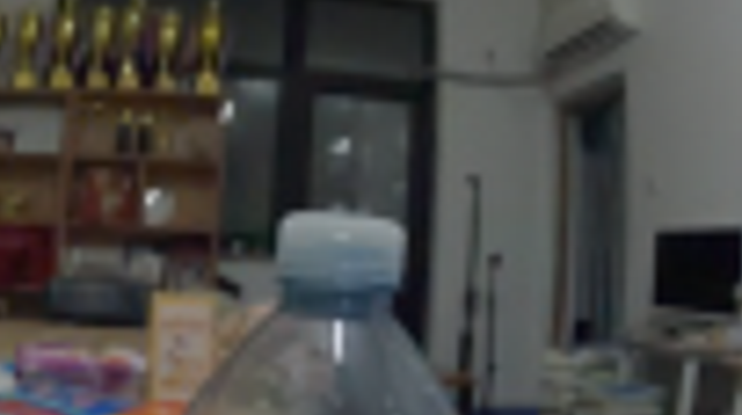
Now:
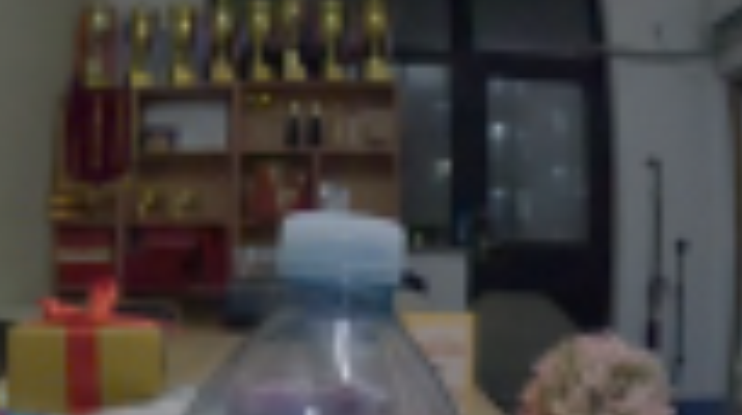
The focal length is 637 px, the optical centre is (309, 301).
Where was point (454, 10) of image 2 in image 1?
[289, 29]
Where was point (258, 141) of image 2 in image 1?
[89, 147]
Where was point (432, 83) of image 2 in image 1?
[262, 98]
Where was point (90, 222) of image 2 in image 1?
out of view
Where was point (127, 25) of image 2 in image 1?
out of view
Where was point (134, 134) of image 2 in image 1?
out of view
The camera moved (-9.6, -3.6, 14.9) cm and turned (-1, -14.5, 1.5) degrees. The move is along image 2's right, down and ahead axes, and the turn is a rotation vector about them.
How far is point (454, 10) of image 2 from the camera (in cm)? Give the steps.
Match in image 1: (289, 29)
Lens distortion: too large to triangulate
Depth by eye ≈ 328.2 cm
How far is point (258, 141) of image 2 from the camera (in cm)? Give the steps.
Match in image 1: (89, 147)
Lens distortion: too large to triangulate
Depth by eye ≈ 322.7 cm
